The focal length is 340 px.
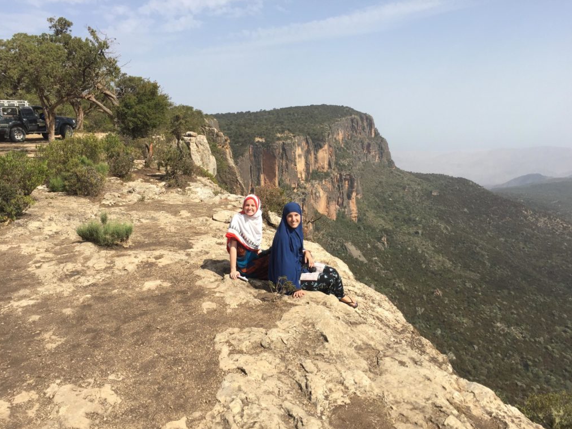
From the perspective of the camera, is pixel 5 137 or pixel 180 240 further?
pixel 5 137

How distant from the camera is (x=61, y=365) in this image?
10.7 feet

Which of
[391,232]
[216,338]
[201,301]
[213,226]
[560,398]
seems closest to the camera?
[216,338]

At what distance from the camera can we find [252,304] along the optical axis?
4.60 m

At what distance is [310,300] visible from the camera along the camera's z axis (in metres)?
4.80

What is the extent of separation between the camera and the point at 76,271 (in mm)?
5329

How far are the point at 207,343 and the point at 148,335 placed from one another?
71 centimetres

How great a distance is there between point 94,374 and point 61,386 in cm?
27

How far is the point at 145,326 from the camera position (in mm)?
3981

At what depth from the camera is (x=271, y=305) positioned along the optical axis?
4.60m

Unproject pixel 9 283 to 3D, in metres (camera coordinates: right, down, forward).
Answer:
(-4.03, 1.01, 4.88)

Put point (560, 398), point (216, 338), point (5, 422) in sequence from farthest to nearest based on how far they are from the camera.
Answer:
point (560, 398)
point (216, 338)
point (5, 422)

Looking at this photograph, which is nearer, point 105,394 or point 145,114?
point 105,394

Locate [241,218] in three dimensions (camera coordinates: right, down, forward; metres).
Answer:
(-0.67, 0.06, 5.01)

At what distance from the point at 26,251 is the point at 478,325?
4233 centimetres

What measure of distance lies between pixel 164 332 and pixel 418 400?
2762mm

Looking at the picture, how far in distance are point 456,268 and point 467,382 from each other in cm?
5857

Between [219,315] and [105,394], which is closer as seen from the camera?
[105,394]

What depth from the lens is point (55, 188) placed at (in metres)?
9.69

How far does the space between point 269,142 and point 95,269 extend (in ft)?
232

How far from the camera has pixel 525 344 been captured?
35.1m

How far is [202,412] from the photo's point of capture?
9.11 feet

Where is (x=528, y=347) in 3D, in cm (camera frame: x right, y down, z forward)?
(2481, 1363, 3455)
